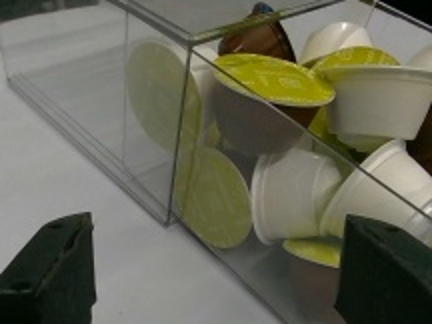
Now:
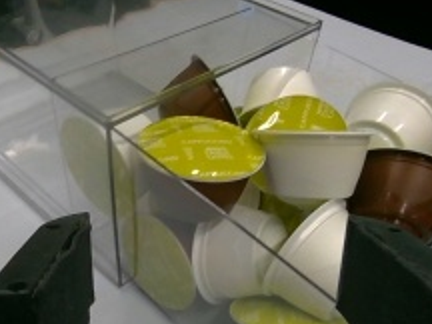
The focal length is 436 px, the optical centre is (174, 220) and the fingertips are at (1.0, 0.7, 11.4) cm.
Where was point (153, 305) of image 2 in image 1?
[199, 244]
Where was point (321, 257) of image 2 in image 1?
[382, 191]
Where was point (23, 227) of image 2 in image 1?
[68, 167]
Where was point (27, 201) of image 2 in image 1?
[73, 143]
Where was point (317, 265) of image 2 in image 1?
[379, 198]
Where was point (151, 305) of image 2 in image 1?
[197, 245]
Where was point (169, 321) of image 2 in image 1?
[215, 260]
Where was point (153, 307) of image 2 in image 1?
[199, 246]
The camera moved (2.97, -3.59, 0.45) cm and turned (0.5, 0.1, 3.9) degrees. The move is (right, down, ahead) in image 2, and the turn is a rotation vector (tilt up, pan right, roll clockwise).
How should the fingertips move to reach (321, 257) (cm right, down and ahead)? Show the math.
Same point in image 1: (382, 191)
Lens distortion: small
Corrected for the turn = (382, 191) rotated by (-0.5, -0.1, -3.9) degrees = (379, 181)
Disparity in y = 181 - 257 = -76 px
Pixels from centre = 181 - 220 = -39 px
Depth = (focal length * move down - pixels from centre * move ahead) / disparity = (436 * (-3.59) - (-39) * 0.45) / (-76) = (-1565.24 - (-17.55)) / (-76) = -1547.69 / (-76) = 20.4 cm
Right of the camera = (x - centre x) * depth / focal length = (321 - 174) * 20.4 / 436 = 6.9 cm
Down from the camera = (y - centre y) * depth / focal length = (257 - 220) * 20.4 / 436 = 1.7 cm
From the fingertips = (right, down, depth) - fingertips = (6.9, 1.7, 20.4) - (1.0, 0.7, 11.4) = (5.9, 1.0, 9.0) cm
Would closing now pinch that exact spot? no
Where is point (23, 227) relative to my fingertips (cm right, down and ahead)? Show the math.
Same point in image 1: (68, 167)
Lens distortion: small
Corrected for the turn = (68, 167) rotated by (-0.5, -0.1, -3.9) degrees = (64, 178)
Disparity in y = 178 - 227 = -49 px
Pixels from centre = 178 - 220 = -42 px
Depth = (focal length * move down - pixels from centre * move ahead) / disparity = (436 * (-3.59) - (-42) * 0.45) / (-49) = (-1565.24 - (-18.9)) / (-49) = -1546.34 / (-49) = 31.6 cm
Right of the camera = (x - centre x) * depth / focal length = (23 - 174) * 31.6 / 436 = -10.9 cm
Down from the camera = (y - centre y) * depth / focal length = (227 - 220) * 31.6 / 436 = 0.5 cm
From the fingertips = (right, down, depth) - fingertips = (-10.9, 0.5, 31.6) - (1.0, 0.7, 11.4) = (-11.9, -0.2, 20.2) cm
Would closing now pinch that exact spot? no
